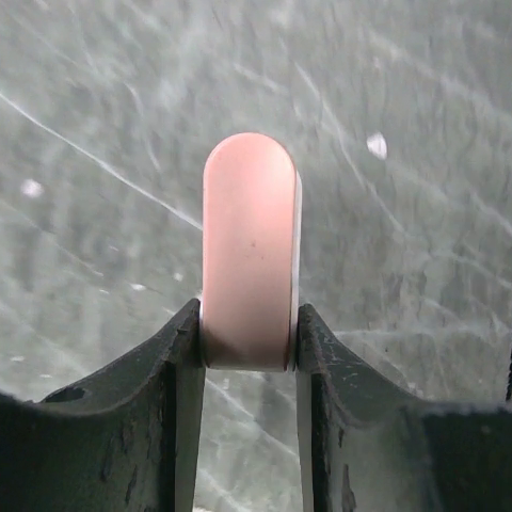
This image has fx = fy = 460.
The pink stapler, length end to end (meters)? About 0.059m.
More than 0.01m wide: is that true of the pink stapler? Yes or no? Yes.
